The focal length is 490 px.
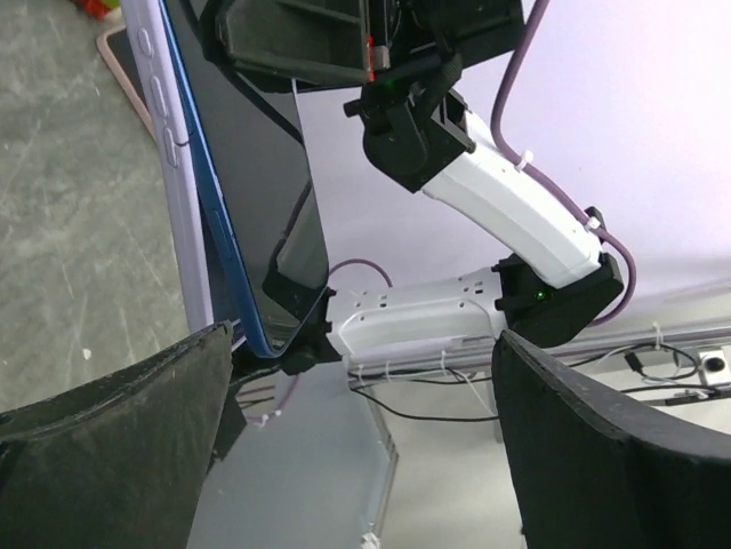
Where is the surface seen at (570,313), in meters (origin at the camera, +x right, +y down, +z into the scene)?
(0.192, 0.037, 0.453)

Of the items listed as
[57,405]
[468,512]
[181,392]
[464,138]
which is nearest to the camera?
[57,405]

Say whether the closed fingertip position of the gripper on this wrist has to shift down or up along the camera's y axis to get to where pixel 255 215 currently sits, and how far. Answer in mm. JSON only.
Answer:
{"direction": "up", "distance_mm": 39}

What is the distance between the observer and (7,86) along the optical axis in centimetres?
41.5

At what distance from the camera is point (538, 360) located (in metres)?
0.111

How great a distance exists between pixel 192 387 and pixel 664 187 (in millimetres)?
826

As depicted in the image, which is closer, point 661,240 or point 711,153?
point 711,153

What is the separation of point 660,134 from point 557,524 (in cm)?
78.4

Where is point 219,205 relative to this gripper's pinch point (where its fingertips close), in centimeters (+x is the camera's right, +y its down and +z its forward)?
(-4.3, -4.0, 0.3)

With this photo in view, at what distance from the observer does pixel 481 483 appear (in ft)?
4.197

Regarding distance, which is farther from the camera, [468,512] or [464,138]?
[468,512]

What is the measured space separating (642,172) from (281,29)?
73.4 centimetres

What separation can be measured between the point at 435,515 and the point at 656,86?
1.195 metres

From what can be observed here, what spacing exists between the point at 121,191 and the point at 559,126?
1.950 ft

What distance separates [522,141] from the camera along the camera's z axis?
2.436 feet

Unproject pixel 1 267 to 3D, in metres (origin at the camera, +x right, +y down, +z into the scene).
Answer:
(-0.279, -0.006, 0.383)

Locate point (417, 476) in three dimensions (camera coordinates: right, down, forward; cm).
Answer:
(14.0, 53.9, 130.8)

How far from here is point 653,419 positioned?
0.080m

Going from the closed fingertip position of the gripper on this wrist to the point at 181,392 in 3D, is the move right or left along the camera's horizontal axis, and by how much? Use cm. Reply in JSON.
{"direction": "left", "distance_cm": 4.0}

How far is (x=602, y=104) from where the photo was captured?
0.702 m

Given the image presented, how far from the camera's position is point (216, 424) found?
0.137 metres

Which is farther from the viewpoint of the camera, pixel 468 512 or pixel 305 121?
pixel 468 512

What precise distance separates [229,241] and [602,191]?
2.454 ft

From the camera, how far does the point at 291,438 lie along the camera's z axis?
71.8 centimetres

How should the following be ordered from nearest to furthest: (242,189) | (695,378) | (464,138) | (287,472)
1. (242,189)
2. (464,138)
3. (287,472)
4. (695,378)

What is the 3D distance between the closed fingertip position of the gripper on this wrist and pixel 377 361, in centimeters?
80.7

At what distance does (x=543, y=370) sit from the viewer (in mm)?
105
